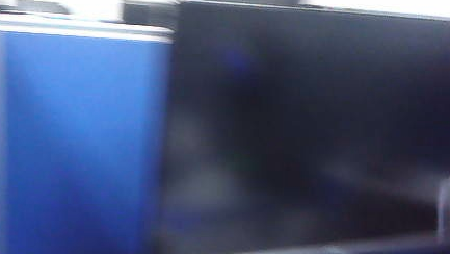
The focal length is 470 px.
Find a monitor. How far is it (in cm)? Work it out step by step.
Location: (320, 127)
Edge pixels: (323, 249), (337, 10)
Size in the image = √((337 − 323)² + (249 − 10)²) = 239 px
Real size ≈ 35.6 cm
Depth = focal length × real size ÷ size in the image = 470 × 35.6 ÷ 239 = 70.0 cm
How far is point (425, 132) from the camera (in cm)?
74.0
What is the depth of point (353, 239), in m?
0.754
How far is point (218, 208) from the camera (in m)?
0.663
